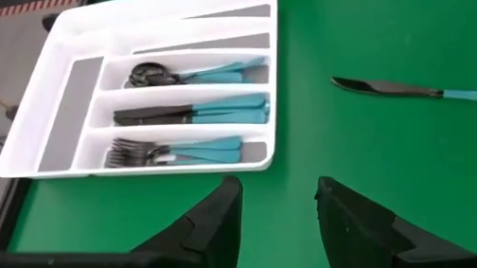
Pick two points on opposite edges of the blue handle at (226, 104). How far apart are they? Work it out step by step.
True size ≈ 9.9 cm
Edges: (194, 110), (264, 99)
Size in the image = √((264 − 194)² + (110 − 99)²) = 71 px
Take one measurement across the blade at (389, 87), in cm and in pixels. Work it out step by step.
True size ≈ 12.7 cm
Edges: (334, 83), (442, 92)
Size in the image = √((442 − 334)² + (92 − 83)²) = 108 px
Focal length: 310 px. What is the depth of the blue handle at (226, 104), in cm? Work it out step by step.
Depth = focal length × true size ÷ size in the image = 310 × 9.9 ÷ 71 = 43.2 cm
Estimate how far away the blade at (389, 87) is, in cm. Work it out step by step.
Depth = focal length × true size ÷ size in the image = 310 × 12.7 ÷ 108 = 36.5 cm
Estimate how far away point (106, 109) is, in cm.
44.8
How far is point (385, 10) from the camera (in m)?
0.43
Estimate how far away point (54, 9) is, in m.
2.34
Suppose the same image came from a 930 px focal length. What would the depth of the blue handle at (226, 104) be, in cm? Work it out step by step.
Depth = focal length × true size ÷ size in the image = 930 × 9.9 ÷ 71 = 129.7 cm
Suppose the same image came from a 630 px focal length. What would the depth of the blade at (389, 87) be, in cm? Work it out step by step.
Depth = focal length × true size ÷ size in the image = 630 × 12.7 ÷ 108 = 74.1 cm
